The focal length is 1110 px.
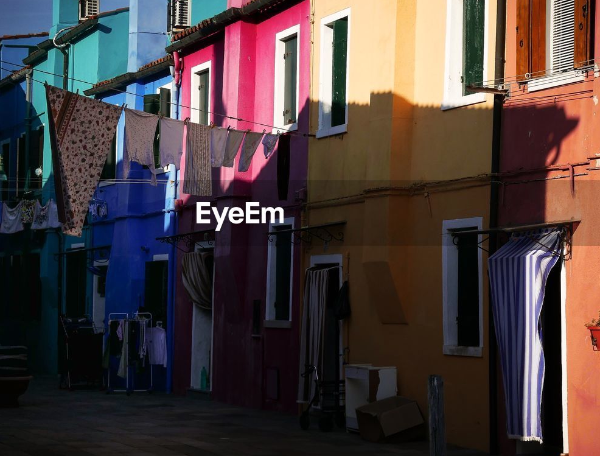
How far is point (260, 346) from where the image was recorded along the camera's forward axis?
20.3 metres

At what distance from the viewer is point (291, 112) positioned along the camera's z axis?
1979 cm

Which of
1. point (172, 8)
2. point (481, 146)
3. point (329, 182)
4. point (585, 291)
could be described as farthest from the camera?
point (172, 8)

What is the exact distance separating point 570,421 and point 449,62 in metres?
5.30

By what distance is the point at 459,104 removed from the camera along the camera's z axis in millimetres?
14714

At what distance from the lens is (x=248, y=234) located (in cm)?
2104

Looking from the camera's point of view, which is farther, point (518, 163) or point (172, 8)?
point (172, 8)

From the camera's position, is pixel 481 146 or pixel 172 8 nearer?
pixel 481 146

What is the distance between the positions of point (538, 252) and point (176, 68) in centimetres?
1312

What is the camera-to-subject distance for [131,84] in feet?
87.0

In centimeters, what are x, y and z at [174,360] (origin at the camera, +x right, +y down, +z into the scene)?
(-272, 286, 2399)

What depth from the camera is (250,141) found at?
1776cm

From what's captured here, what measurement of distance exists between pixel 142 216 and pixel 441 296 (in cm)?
1187

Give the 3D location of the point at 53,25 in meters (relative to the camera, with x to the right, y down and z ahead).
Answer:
(-7.37, -6.03, 32.86)

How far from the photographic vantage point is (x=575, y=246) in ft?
40.5

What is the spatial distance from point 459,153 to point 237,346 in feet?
26.2

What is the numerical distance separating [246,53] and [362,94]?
15.6 feet

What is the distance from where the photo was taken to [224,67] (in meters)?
21.7

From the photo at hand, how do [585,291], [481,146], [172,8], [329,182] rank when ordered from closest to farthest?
[585,291] < [481,146] < [329,182] < [172,8]

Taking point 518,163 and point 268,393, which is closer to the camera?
point 518,163

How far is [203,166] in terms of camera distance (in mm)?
16962

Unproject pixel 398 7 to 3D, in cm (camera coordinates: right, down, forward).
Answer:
(142, -317, 1588)

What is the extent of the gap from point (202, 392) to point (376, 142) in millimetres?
8290
